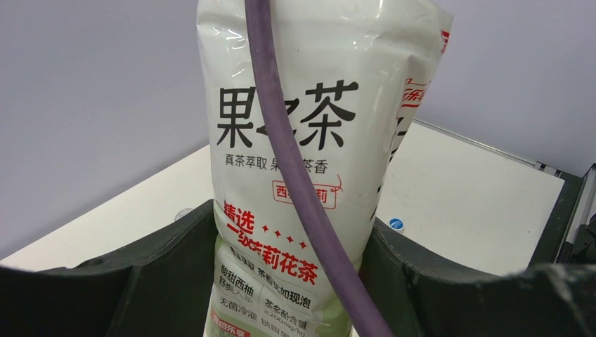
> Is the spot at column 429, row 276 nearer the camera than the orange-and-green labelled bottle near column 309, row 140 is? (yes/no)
yes
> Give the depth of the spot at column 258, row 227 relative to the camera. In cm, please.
about 10.1cm
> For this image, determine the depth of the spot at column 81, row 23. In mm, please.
about 486mm
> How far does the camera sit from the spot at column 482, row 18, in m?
about 0.660m
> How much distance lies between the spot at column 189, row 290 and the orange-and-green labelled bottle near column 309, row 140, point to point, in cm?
about 6.5cm
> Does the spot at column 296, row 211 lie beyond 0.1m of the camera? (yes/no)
no
